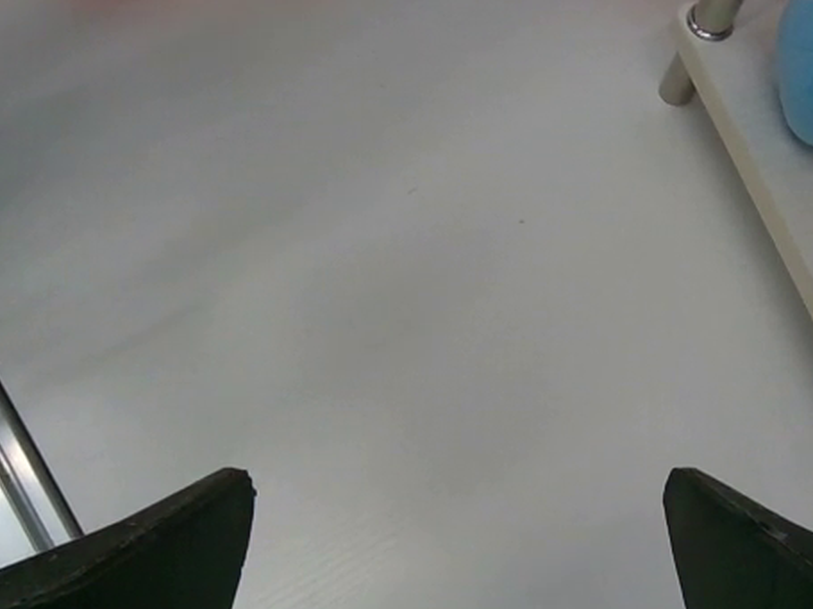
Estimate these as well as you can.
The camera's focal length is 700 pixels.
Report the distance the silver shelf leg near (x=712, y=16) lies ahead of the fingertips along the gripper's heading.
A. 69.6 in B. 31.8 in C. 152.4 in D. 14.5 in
D
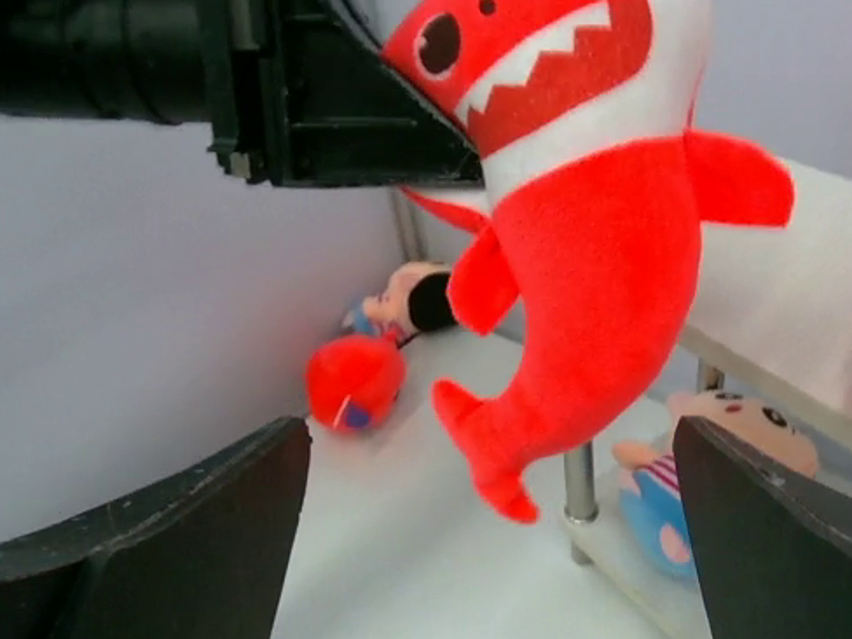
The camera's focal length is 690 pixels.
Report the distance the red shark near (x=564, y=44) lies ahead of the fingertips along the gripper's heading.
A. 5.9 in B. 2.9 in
A
